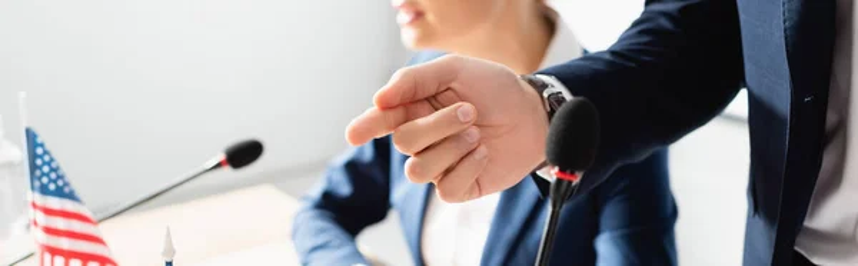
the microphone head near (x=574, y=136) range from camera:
0.80 m
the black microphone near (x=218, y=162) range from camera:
1.25 m
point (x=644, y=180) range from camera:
1.57 m
